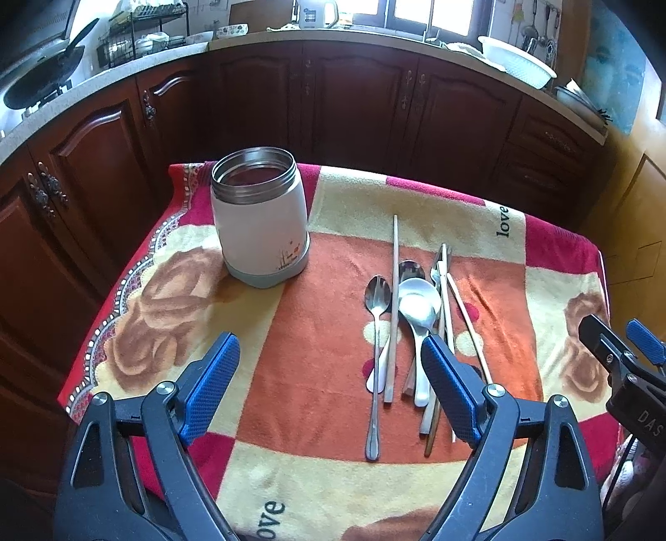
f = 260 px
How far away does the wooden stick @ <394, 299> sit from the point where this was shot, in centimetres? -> 27.2 centimetres.
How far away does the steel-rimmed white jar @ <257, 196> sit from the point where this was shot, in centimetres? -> 20.6 centimetres.
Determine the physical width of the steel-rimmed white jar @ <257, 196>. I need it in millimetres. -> 92 millimetres.
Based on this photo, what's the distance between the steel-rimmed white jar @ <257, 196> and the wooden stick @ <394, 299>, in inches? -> 6.9 inches.
